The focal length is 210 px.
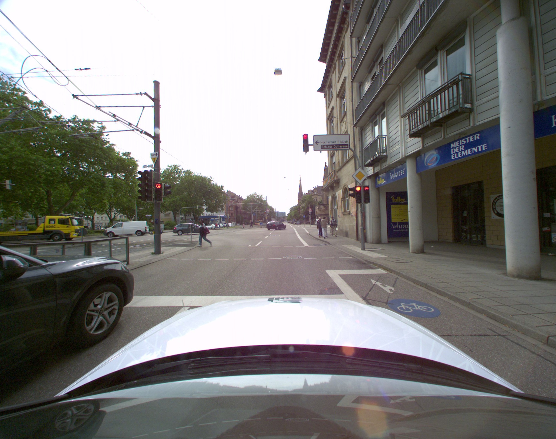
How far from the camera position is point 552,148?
6.87 meters

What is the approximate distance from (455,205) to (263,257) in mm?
10607

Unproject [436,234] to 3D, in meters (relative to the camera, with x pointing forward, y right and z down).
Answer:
(12.10, 8.99, 0.92)

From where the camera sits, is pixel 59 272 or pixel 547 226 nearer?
pixel 59 272

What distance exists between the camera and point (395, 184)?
12.2 metres

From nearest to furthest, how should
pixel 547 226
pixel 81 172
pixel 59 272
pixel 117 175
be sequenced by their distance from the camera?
pixel 59 272, pixel 547 226, pixel 81 172, pixel 117 175

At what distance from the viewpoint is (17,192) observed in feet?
102

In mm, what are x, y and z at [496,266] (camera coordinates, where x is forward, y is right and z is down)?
(5622, 5794, 1285)

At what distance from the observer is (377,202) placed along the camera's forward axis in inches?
473

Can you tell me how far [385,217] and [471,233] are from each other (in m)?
3.91

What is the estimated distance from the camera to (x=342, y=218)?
55.7ft

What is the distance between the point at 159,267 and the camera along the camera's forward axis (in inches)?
265

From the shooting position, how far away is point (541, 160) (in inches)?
282

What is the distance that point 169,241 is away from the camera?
53.2ft

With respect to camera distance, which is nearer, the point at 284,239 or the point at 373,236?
the point at 373,236

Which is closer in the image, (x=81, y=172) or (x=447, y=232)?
(x=447, y=232)

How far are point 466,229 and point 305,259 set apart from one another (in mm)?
9168

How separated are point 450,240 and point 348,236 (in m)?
6.02

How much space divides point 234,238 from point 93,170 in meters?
25.3

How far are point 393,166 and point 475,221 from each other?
4.94 metres

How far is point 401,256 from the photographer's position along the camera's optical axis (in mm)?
7800

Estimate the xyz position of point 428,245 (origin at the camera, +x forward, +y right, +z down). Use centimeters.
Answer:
(1031, 725, 132)

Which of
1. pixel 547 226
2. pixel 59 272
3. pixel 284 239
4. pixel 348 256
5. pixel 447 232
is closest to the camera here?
pixel 59 272
